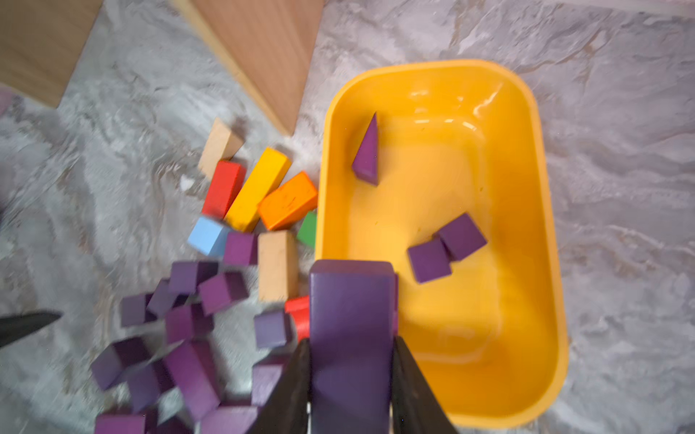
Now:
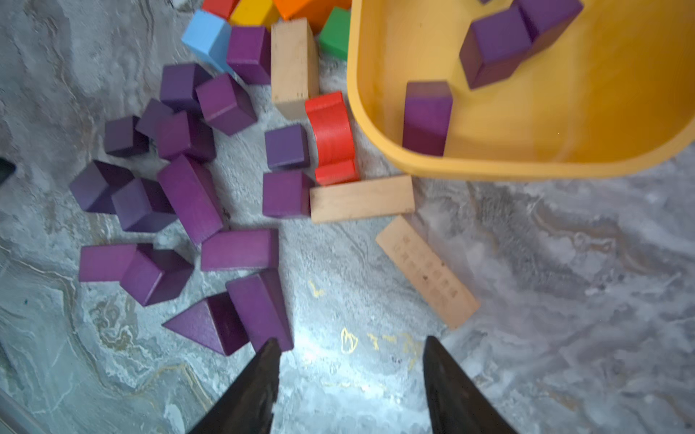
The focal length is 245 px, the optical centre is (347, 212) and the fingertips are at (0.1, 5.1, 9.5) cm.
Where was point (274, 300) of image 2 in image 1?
out of view
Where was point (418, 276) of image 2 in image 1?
out of view
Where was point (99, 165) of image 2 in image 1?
[116, 347]
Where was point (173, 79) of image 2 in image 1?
[180, 274]
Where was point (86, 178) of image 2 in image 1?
[103, 359]
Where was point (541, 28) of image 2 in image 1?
[457, 258]
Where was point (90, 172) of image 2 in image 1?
[108, 354]
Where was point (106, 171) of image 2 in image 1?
[121, 352]
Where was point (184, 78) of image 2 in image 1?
[189, 274]
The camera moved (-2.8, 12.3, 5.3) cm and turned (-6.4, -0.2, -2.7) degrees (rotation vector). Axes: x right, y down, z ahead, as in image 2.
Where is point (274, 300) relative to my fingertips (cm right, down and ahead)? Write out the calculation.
In image 1: out of view, so can't triangulate
Estimated depth ≈ 18.0 cm
Right of the camera ≈ -5.4 cm
Down from the camera ≈ 6.0 cm
Offset = (right, down, depth) - fingertips = (-5.4, 6.0, 18.0) - (0.1, 5.1, 9.5) = (-5.5, 0.9, 8.5) cm
Would the fingertips close on that exact spot? no
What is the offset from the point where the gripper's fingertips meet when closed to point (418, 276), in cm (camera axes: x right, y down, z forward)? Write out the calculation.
In image 1: out of view, so can't triangulate
Estimated depth ≈ 16.3 cm
Right of the camera ≈ 4.7 cm
Down from the camera ≈ 4.0 cm
Offset = (right, down, depth) - fingertips = (4.7, 4.0, 16.3) - (0.1, 5.1, 9.5) = (4.6, -1.1, 6.8) cm
Would the fingertips close on that exact spot? no
